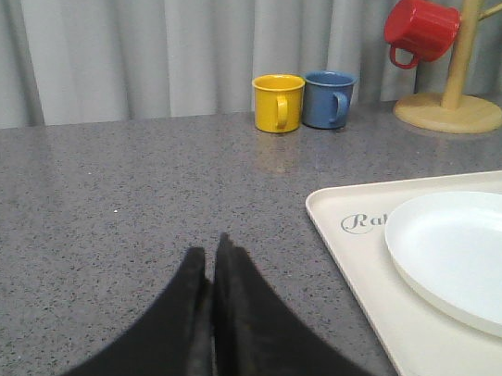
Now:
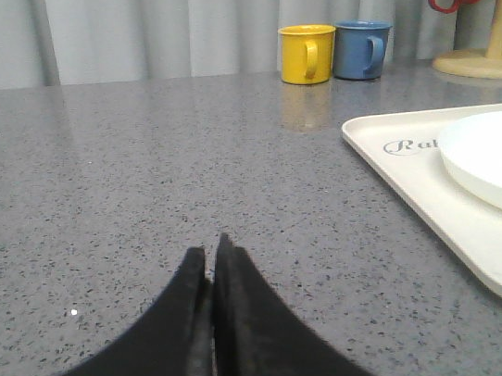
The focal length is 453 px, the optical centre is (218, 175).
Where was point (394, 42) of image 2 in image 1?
[360, 82]
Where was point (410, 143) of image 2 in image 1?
[364, 218]
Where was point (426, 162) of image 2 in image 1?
[376, 243]
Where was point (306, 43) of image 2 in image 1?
[277, 98]
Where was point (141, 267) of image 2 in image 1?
hidden
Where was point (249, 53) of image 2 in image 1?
[225, 94]
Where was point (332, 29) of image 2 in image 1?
[302, 83]
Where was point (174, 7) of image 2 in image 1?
[154, 54]
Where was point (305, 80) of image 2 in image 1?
[276, 129]
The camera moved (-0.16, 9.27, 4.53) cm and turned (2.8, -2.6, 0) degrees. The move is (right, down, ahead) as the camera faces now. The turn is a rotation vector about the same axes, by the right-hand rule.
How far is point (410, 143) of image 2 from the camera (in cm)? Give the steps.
Match in image 1: (364, 218)
Lens distortion: small
Without the rotation = (364, 218) rotated by (-2.8, 2.6, 0) degrees = (388, 241)
Shift in y = 241 - 143 = 98 px
Pixels from centre = 241 - 175 = 66 px
Depth = (focal length * move down - pixels from centre * move ahead) / shift = (453 * 9.27 - 66 * 4.53) / 98 = (4199.31 - 298.98) / 98 = 3900.33 / 98 = 39.8 cm
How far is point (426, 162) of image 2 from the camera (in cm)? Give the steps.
Match in image 1: (376, 243)
Lens distortion: small
Without the rotation = (376, 243) rotated by (-2.8, 2.6, 0) degrees = (401, 267)
Shift in y = 267 - 162 = 105 px
Pixels from centre = 267 - 175 = 92 px
Depth = (focal length * move down - pixels from centre * move ahead) / shift = (453 * 9.27 - 92 * 4.53) / 105 = (4199.31 - 416.76) / 105 = 3782.55 / 105 = 36.0 cm
